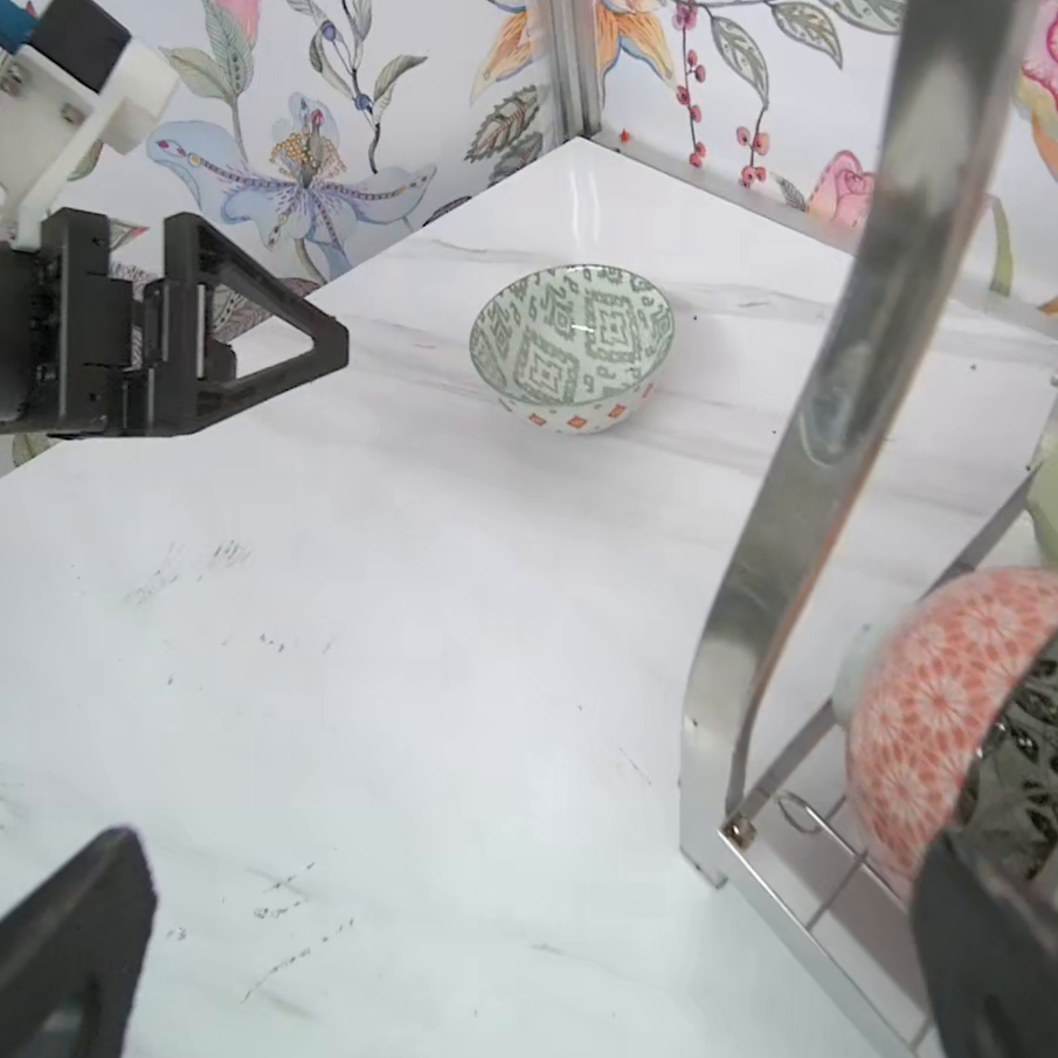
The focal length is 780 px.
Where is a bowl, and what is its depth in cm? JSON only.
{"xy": [572, 336], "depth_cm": 50.7}
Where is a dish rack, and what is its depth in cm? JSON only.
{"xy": [735, 803], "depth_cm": 25.7}
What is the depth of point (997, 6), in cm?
13.1
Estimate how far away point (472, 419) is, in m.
0.498
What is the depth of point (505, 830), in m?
0.331
